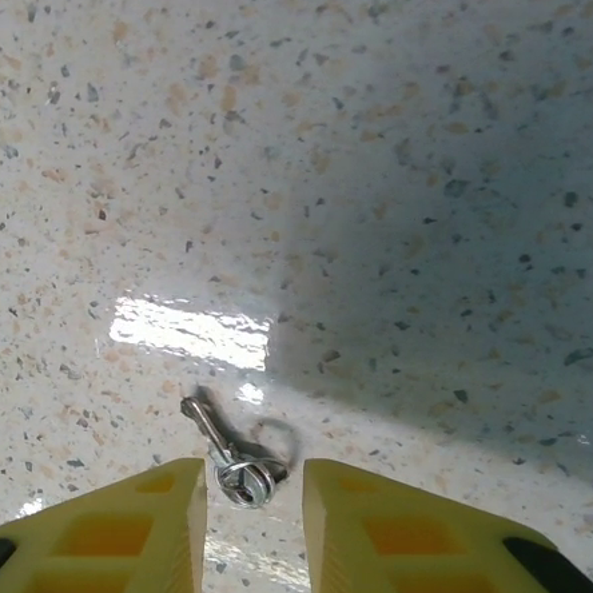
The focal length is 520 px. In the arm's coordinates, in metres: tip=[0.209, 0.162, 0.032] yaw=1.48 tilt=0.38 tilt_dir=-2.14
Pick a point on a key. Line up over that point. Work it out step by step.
Key: at (231, 448)
Spot straight below the gripper: (290, 417)
Gap right in the image: about -0.014 m
Gap up in the image: about -0.011 m
Image right, in the arm's axes = (cos(yaw), sin(yaw)) = (cos(1.48), sin(1.48)) = (0.091, 0.996)
Image up, in the arm's axes = (-sin(yaw), cos(yaw)) = (-0.996, 0.091)
Move = gap right * image right + gap up * image up = -0.014 * (0.091, 0.996) + (-0.011) * (-0.996, 0.091) = (0.010, -0.015) m
Goal = tip + move = (0.209, 0.162) + (0.010, -0.015) = (0.219, 0.147) m
Distance to move = sqrt(0.010^2 + (-0.015)^2) = 0.018 m
Lined up before moving (within 0.02 m)? 0.018 < 0.02, so yes
